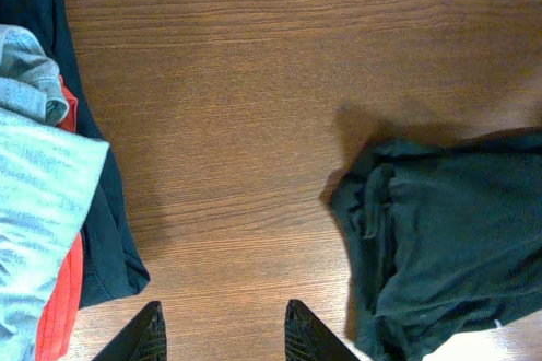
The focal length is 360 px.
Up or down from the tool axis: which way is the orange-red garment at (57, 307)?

Move the gripper down.

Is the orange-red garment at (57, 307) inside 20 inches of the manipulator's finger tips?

yes

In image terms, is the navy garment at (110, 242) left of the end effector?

yes

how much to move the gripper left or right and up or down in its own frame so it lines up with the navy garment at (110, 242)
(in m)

It's 0.095 metres to the left and 0.091 metres down in the gripper's frame.

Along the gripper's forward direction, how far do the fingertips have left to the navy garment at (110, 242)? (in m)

0.171 metres more.

